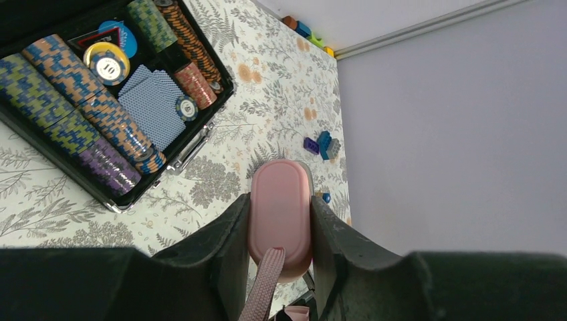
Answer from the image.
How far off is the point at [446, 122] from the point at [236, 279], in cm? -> 93.3
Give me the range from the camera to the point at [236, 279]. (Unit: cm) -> 9.9
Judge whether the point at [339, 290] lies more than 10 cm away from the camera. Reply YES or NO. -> NO
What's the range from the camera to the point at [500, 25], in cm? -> 78.8
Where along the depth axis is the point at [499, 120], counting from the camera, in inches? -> 31.2
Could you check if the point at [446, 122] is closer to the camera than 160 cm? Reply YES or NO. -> YES
